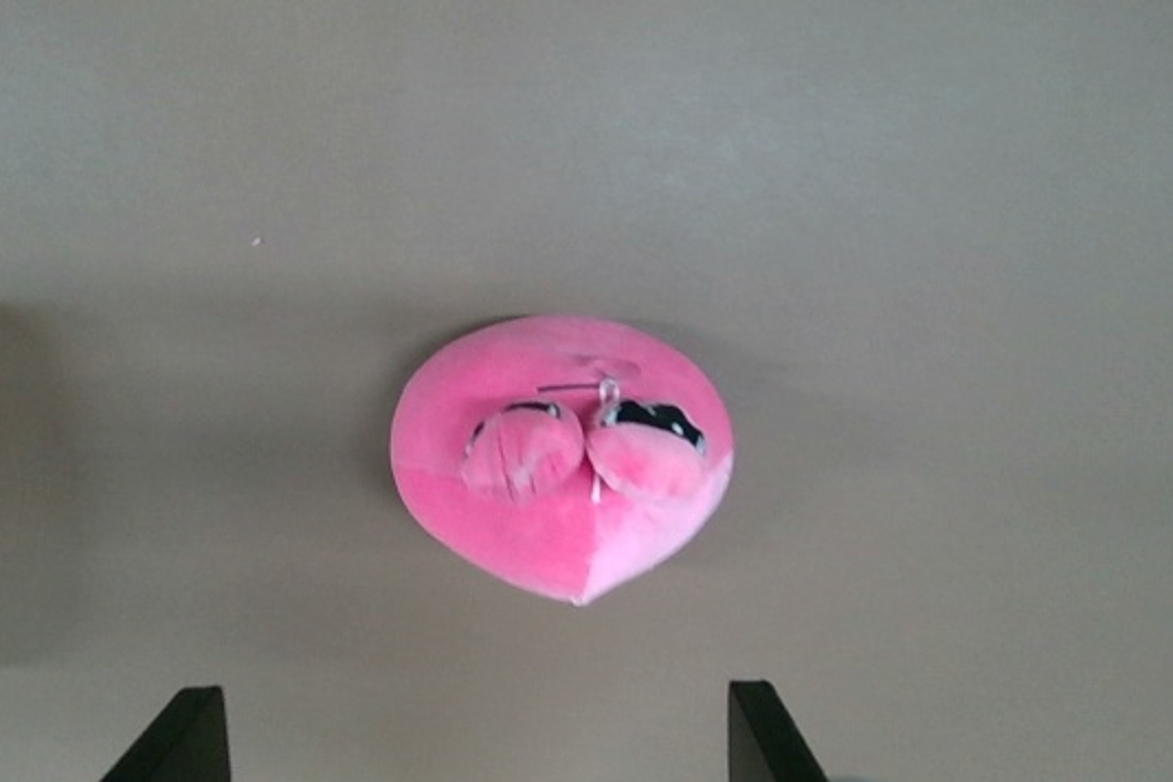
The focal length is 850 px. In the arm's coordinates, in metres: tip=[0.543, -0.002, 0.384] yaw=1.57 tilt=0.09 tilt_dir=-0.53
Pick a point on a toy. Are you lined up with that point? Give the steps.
Toy: at (561, 460)
Where the gripper would land: (524, 442)
Gap right in the picture: about 0.015 m
Gap up in the picture: about -0.010 m
Picture right, in the arm's axes = (cos(yaw), sin(yaw)) = (cos(1.57), sin(1.57)) = (0.001, 1.000)
Picture up, in the arm's axes = (-sin(yaw), cos(yaw)) = (-1.000, 0.001)
Move = gap right * picture right + gap up * picture up = 0.015 * (0.001, 1.000) + (-0.010) * (-1.000, 0.001) = (0.010, 0.015) m
Goal = tip + move = (0.543, -0.002) + (0.010, 0.015) = (0.553, 0.013) m
Length of the move = sqrt(0.010^2 + 0.015^2) = 0.018 m
Lined up (within 0.02 m)? 0.018 < 0.02, so yes
